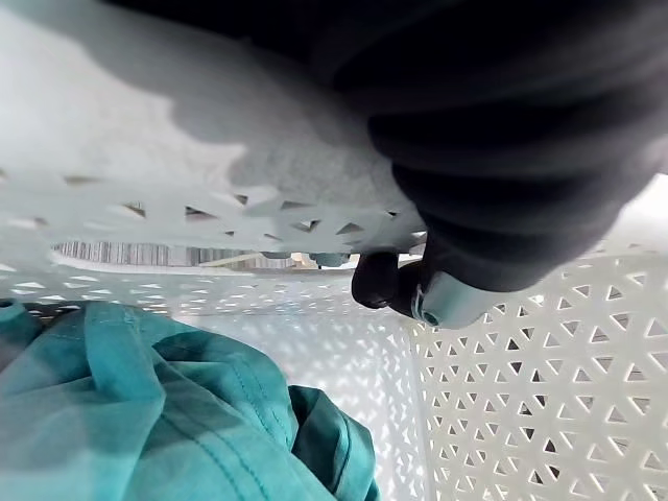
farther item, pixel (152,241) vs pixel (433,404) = pixel (433,404)
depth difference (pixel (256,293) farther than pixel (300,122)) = 11 cm
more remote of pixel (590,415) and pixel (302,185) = pixel (590,415)
